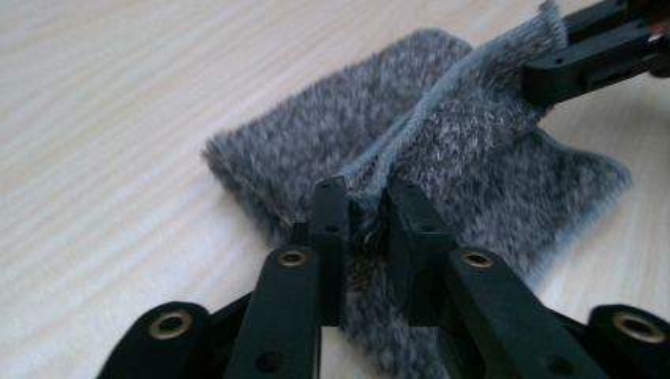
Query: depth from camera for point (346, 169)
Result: 114 millimeters
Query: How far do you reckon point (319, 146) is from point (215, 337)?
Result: 94 millimeters
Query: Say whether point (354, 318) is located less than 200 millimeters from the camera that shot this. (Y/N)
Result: Y
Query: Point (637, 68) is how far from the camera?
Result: 130 millimeters
